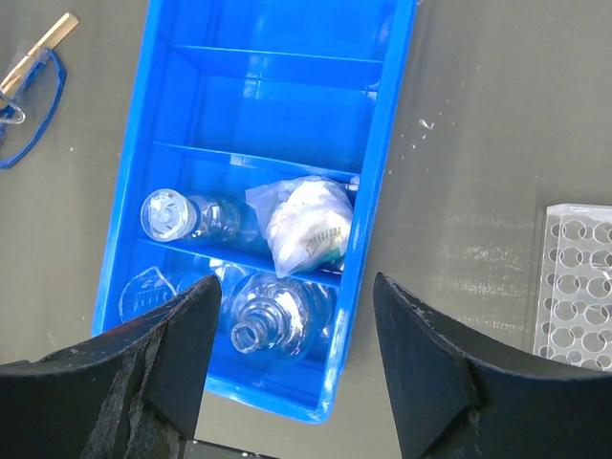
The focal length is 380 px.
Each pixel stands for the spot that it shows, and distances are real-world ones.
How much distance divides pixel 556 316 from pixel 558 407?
29.7 cm

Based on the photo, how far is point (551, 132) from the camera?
0.966 feet

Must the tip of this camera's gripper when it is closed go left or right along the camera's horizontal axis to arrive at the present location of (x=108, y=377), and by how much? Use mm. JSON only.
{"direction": "left", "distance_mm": 30}

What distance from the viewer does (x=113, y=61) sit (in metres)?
0.401

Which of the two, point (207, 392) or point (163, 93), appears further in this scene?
point (207, 392)

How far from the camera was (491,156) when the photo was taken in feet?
1.002

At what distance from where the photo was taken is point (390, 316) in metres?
0.122

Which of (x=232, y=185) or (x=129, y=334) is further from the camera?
(x=232, y=185)

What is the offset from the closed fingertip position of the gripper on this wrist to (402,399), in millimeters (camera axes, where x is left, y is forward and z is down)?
(-32, -41, 28)

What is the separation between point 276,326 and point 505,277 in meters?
0.187

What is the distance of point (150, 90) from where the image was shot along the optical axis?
0.297 m

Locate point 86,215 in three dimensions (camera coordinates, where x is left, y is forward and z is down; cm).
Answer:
(24.0, 40.7, -1.9)

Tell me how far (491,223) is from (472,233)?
17mm

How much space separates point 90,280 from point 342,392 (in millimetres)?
291

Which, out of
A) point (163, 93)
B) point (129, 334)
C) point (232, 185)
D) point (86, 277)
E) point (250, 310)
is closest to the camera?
point (129, 334)

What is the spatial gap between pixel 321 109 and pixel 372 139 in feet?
0.352

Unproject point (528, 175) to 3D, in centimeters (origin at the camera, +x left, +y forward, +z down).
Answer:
(-17.8, 29.8, -4.6)

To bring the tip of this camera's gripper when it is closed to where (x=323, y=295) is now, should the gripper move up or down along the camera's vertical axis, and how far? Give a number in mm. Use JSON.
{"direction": "down", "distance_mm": 31}

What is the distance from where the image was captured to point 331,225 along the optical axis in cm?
28.9

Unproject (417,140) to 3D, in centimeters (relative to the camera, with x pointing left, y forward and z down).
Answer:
(-9.5, 32.0, -7.9)

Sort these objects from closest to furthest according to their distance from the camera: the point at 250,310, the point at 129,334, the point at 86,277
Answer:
the point at 129,334 → the point at 250,310 → the point at 86,277

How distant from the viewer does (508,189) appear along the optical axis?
0.990 feet

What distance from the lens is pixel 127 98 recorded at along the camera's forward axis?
0.395 m

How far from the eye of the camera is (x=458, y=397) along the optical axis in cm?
7.0

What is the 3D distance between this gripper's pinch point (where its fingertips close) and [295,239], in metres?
0.139

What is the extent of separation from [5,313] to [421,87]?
51.5cm

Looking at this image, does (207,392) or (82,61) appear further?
(82,61)
